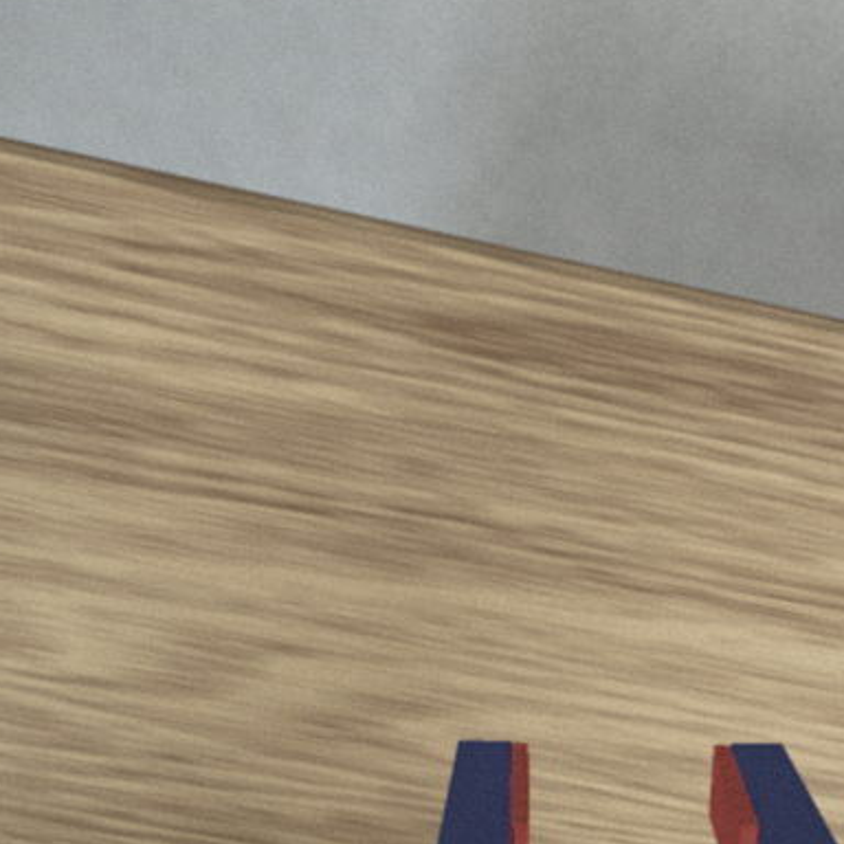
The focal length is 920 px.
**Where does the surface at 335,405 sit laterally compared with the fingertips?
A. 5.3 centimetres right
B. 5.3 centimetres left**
B.

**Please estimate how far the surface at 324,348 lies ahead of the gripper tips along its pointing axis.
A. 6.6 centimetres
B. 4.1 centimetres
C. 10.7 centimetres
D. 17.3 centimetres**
A.

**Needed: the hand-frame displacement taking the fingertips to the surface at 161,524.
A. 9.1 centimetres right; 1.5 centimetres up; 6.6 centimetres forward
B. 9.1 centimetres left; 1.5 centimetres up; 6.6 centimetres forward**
B.

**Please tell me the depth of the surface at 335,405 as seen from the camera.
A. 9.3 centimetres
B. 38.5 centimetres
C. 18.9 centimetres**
C.

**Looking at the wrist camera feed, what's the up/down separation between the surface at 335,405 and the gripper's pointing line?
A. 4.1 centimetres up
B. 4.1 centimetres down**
A.

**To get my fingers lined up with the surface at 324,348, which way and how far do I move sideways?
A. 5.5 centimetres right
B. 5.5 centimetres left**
B.

